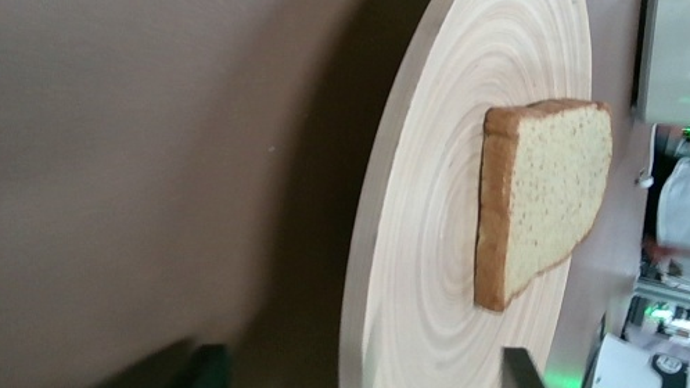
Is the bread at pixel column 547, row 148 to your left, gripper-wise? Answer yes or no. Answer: no
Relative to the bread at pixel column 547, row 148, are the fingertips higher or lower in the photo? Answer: lower
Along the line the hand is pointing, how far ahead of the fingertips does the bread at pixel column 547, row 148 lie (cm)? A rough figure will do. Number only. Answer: 15
